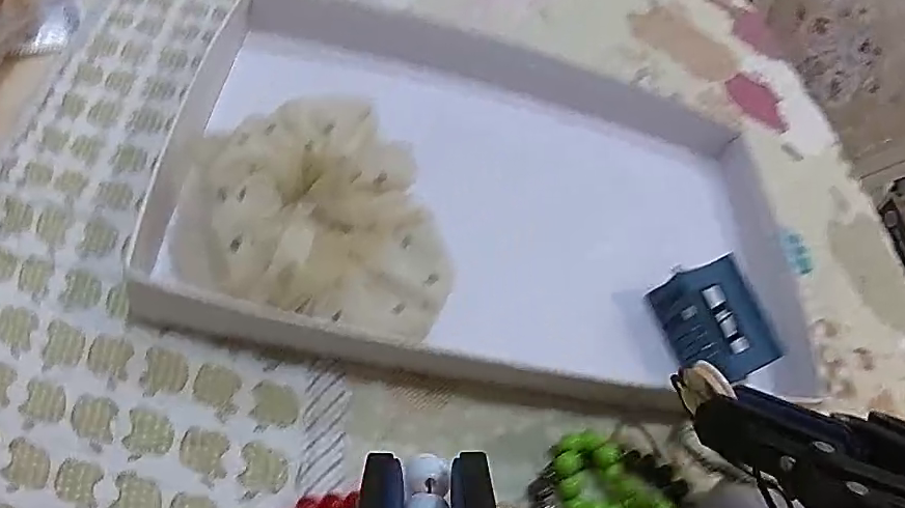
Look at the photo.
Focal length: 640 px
Would cropping away the right half of the photo leave the cream scrunchie at (x=316, y=215) in it?
Answer: yes
From the camera's viewpoint, would 'go right of the blue hair clip at (x=715, y=318)' be a good hint for finding the cream scrunchie at (x=316, y=215)?
Answer: no
